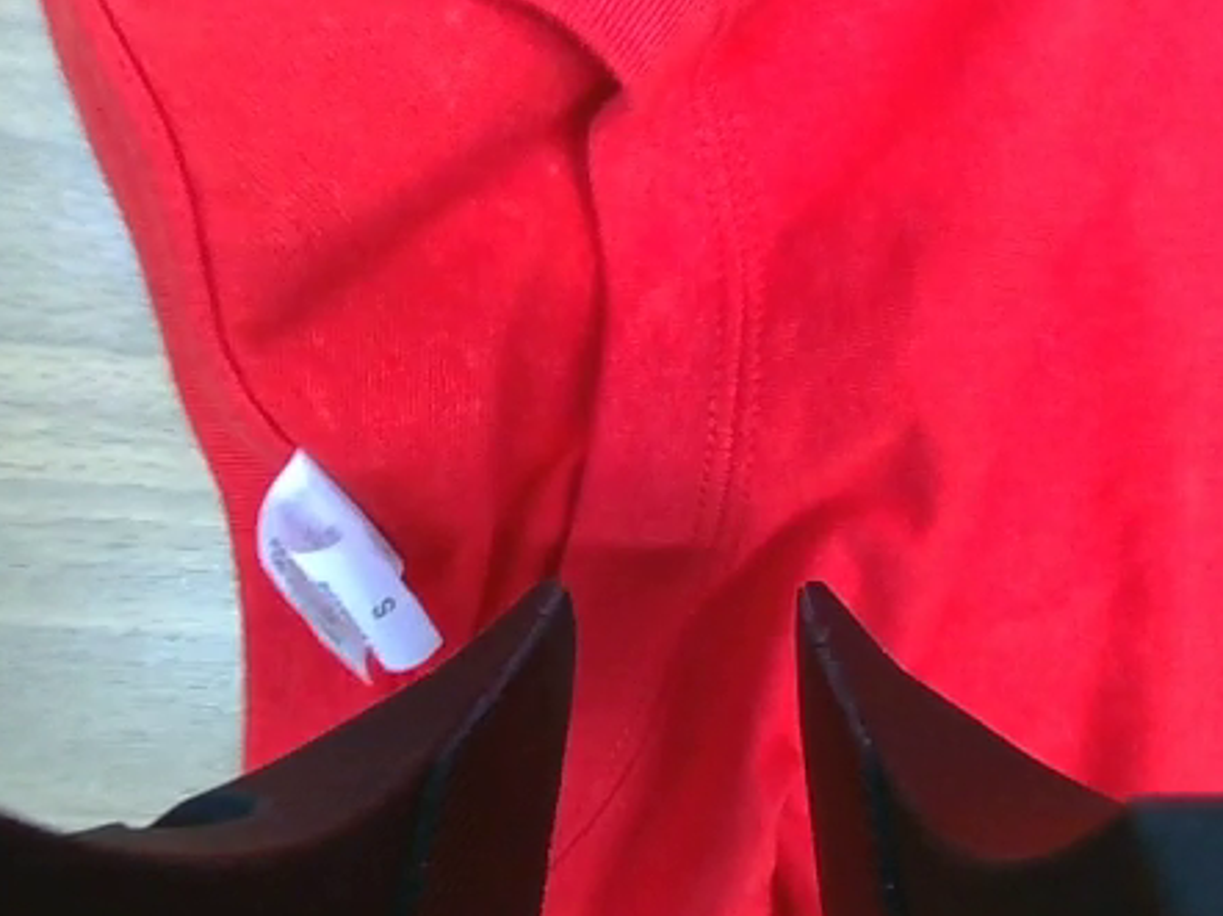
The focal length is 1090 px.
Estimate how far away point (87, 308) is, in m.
0.156
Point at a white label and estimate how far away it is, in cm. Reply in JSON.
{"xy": [333, 568], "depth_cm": 15.5}
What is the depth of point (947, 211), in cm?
16.7
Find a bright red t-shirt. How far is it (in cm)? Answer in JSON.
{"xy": [1027, 222], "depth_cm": 16.9}
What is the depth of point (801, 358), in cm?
16.6
